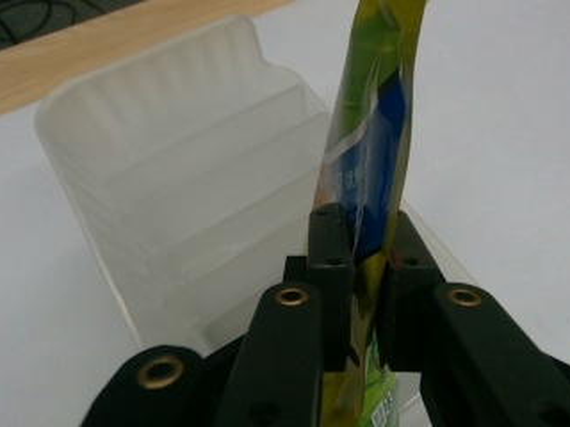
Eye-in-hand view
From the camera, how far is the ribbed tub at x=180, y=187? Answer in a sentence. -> The camera sees the ribbed tub at x=180, y=187 at a depth of 21.4cm.
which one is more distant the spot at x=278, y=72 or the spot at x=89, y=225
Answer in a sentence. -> Between the spot at x=278, y=72 and the spot at x=89, y=225, the one lying at greater depth is the spot at x=278, y=72.
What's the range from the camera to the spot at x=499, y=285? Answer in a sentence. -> In this image, the depth of the spot at x=499, y=285 is roughly 23.8cm.
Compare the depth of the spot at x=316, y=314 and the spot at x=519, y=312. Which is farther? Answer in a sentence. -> Of the spot at x=316, y=314 and the spot at x=519, y=312, the one farther from the camera is the spot at x=519, y=312.
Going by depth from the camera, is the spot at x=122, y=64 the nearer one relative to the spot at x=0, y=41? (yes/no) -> Yes.
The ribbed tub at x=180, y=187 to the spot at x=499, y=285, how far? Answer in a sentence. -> The ribbed tub at x=180, y=187 and the spot at x=499, y=285 sit about 20.5cm from each other.
